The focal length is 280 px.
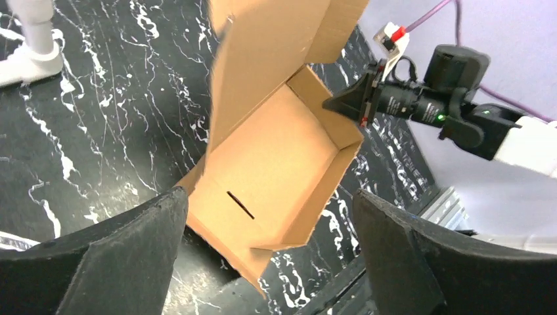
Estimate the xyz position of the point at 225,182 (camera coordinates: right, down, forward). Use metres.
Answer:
(-0.075, 0.035, 0.447)

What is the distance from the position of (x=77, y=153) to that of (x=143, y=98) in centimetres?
11.7

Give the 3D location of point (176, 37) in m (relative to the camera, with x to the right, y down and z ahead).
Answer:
(-0.161, -0.204, 0.469)

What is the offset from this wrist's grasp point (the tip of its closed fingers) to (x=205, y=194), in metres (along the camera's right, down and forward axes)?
(-0.099, 0.034, 0.277)

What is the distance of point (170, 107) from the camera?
435mm

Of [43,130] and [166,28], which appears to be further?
[166,28]

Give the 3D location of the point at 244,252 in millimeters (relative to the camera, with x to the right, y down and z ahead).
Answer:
(-45, 141, 430)

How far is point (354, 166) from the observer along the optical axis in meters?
0.605

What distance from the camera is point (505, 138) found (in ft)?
1.195

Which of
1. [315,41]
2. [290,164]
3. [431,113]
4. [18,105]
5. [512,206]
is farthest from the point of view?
[512,206]

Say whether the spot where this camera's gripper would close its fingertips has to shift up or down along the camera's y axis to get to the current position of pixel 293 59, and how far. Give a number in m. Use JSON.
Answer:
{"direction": "up", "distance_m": 0.174}

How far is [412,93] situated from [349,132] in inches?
5.63

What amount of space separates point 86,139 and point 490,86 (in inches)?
30.46

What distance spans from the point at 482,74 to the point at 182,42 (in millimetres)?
457

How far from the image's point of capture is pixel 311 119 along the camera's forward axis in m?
0.568

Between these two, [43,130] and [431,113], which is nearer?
[43,130]

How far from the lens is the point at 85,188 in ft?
1.162

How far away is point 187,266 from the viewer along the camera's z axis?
15.43 inches

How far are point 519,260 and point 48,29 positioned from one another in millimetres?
395

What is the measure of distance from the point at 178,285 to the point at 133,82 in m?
0.298

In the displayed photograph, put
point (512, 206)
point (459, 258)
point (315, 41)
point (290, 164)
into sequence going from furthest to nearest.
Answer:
point (512, 206) → point (290, 164) → point (315, 41) → point (459, 258)

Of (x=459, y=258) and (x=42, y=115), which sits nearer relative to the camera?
(x=459, y=258)

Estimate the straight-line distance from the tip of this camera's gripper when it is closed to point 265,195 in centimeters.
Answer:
33.0

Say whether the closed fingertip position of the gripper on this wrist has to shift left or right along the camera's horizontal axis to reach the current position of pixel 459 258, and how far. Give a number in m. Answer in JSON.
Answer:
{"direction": "right", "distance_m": 0.046}

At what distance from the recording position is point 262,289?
436 mm

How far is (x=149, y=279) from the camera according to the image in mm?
105

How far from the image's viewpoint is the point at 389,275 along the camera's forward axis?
104 mm
